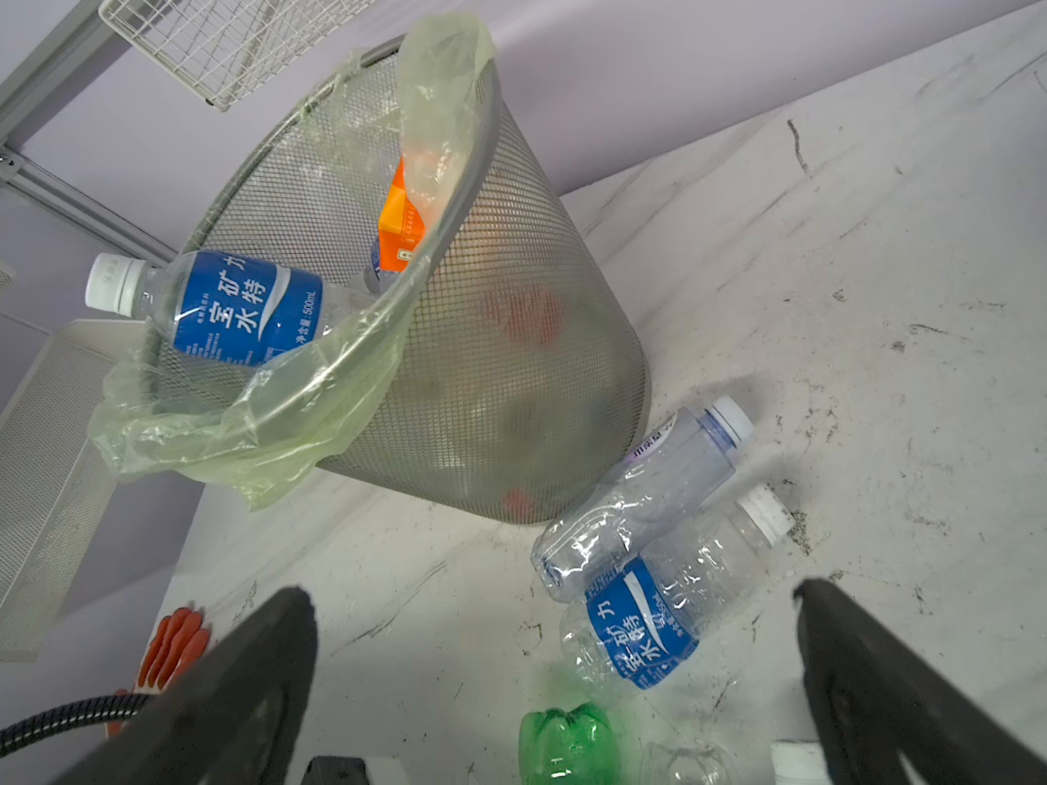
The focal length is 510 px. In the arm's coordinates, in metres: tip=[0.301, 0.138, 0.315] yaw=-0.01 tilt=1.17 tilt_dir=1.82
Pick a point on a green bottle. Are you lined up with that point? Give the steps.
Green bottle: at (564, 742)
Going straight down, the gripper lands at: (805, 678)
Error right in the picture ≈ -0.137 m
Error up in the picture ≈ -0.027 m
Picture right, in the arm's axes = (cos(yaw), sin(yaw)) = (cos(-0.01), sin(-0.01)) = (1.000, -0.010)
Picture up, in the arm's axes = (-sin(yaw), cos(yaw)) = (0.010, 1.000)
Move = error right · picture right + error up · picture up = -0.137 · (1.000, -0.010) + (-0.027) · (0.010, 1.000) = (-0.137, -0.026) m
Target = tip + move = (0.301, 0.138) + (-0.137, -0.026) = (0.164, 0.112) m
Length of the move = √((-0.137)² + (-0.026)²) = 0.139 m
Lined up (within 0.02 m)? 0.139 ≥ 0.02, so no
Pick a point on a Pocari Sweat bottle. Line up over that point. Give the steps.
Pocari Sweat bottle: at (228, 306)
Going straight down, the gripper lands at: (805, 678)
Error right in the picture ≈ -0.221 m
Error up in the picture ≈ 0.163 m
Picture right, in the arm's axes = (cos(yaw), sin(yaw)) = (cos(-0.01), sin(-0.01)) = (1.000, -0.010)
Picture up, in the arm's axes = (-sin(yaw), cos(yaw)) = (0.010, 1.000)
Move = error right · picture right + error up · picture up = -0.221 · (1.000, -0.010) + 0.163 · (0.010, 1.000) = (-0.219, 0.165) m
Target = tip + move = (0.301, 0.138) + (-0.219, 0.165) = (0.082, 0.303) m
Length of the move = √((-0.219)² + 0.165²) = 0.274 m
Lined up before moving (within 0.02 m)? 0.274 ≥ 0.02, so no
